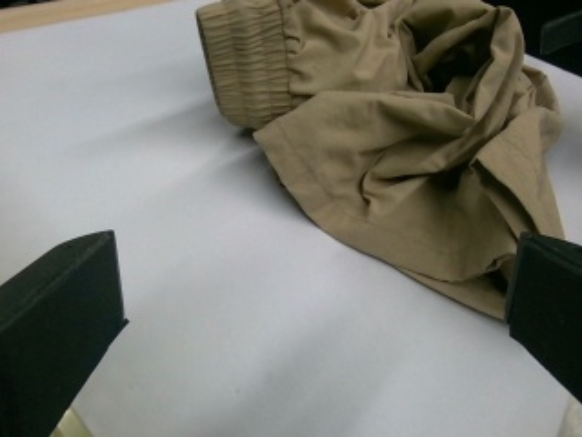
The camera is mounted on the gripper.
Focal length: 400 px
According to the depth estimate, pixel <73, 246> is 0.077 m from the camera.
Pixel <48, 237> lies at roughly 0.234 m from the camera.
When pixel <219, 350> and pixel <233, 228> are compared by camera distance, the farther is pixel <233, 228>.
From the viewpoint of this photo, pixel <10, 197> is 0.248 m away.
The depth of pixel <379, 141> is 0.261 m.
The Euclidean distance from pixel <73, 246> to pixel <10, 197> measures 0.221 m.
